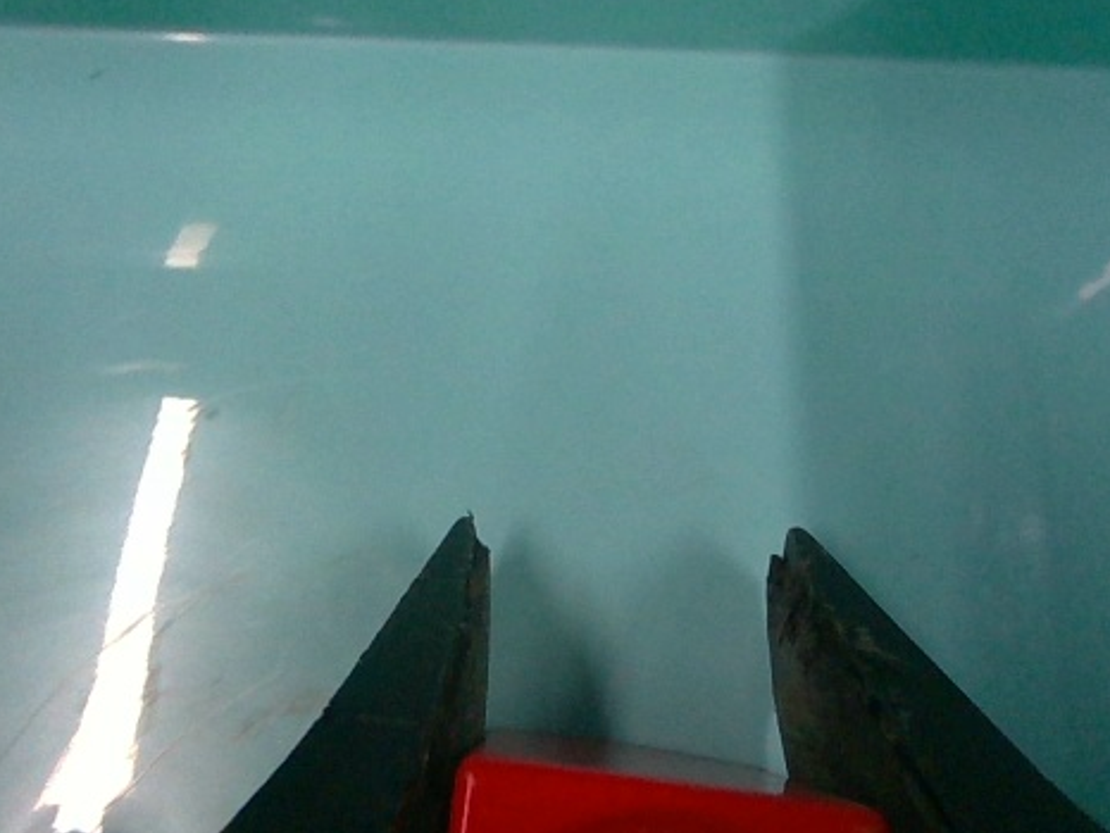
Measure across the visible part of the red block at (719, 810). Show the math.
Physical span ~ 3.1 cm
Edges: (453, 810), (870, 810)
Span in pixels = 870 - 453 = 417 px
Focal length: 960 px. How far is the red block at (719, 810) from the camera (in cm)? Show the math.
Distance = focal length * physical span / span in pixels = 960 * 3.1 / 417 = 7.1 cm
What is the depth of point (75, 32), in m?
0.138
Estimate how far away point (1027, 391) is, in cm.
11.9
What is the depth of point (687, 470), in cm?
11.6
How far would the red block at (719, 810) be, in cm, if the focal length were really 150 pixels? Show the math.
Distance = focal length * physical span / span in pixels = 150 * 3.1 / 417 = 1.1 cm
